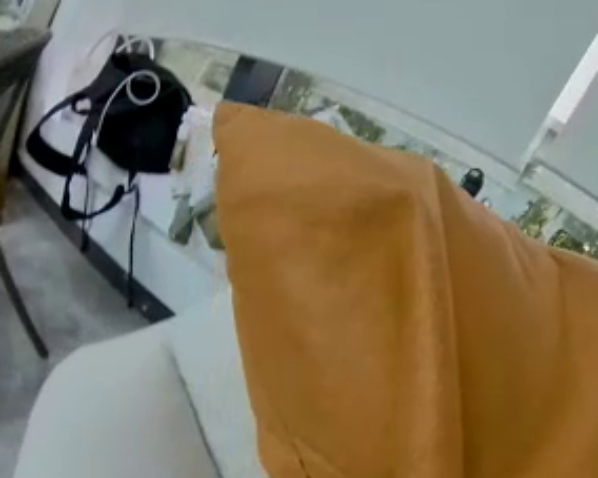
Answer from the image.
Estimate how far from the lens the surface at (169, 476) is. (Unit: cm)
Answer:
approx. 26.0 centimetres
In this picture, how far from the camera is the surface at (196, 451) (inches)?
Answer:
approx. 11.4 inches
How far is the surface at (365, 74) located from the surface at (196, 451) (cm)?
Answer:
approx. 78.0 centimetres
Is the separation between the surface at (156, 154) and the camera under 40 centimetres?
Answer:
no
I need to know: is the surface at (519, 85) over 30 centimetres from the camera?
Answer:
yes
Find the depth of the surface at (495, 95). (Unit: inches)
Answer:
approx. 22.8 inches
